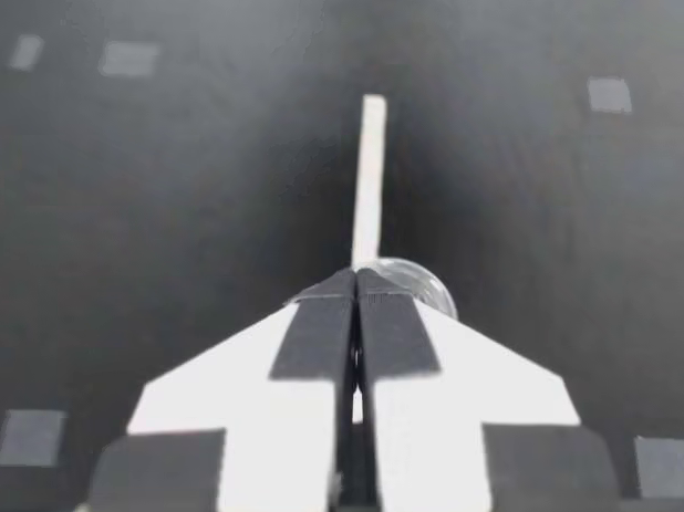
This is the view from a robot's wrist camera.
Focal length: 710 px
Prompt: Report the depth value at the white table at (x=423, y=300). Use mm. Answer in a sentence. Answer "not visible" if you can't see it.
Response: not visible

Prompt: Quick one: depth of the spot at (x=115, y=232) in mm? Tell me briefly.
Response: Looks like 272 mm.

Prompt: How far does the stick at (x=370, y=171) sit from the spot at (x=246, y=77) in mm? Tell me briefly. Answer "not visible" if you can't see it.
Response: Around 72 mm, point to point.

